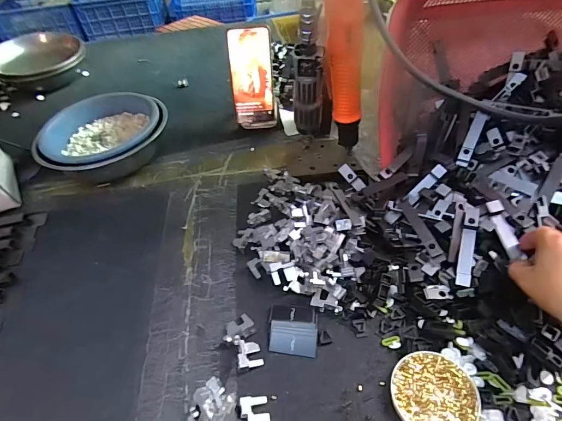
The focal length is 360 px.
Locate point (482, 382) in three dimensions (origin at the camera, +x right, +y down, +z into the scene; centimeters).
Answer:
(19.1, 16.2, 33.9)

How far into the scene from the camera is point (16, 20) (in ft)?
7.08

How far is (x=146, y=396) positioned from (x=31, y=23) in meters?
2.65

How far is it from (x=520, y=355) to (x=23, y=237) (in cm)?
66.5

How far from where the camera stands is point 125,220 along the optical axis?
0.56 m

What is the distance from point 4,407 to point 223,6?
237.8 centimetres

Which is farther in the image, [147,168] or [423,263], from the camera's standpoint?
[147,168]

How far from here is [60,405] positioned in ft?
1.22

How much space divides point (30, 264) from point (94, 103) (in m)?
0.34

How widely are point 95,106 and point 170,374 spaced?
55.3 centimetres

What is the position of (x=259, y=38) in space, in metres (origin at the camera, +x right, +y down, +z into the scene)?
(-0.036, -0.298, 0.620)

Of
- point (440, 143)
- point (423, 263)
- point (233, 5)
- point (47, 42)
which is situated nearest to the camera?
point (423, 263)

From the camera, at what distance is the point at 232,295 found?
446 millimetres

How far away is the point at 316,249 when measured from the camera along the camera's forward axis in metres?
0.44

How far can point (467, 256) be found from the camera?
0.41 meters

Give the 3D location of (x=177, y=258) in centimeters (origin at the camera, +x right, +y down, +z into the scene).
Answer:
(-14.4, 6.6, 49.6)

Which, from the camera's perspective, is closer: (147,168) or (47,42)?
(147,168)

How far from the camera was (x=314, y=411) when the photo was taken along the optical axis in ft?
1.13

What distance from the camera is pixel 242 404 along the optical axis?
1.120ft

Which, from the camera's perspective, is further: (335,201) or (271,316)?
(335,201)

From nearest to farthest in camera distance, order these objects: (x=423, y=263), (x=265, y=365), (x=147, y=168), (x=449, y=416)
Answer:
(x=449, y=416)
(x=265, y=365)
(x=423, y=263)
(x=147, y=168)

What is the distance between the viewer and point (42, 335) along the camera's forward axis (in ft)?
1.43

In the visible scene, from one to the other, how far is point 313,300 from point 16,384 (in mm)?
339
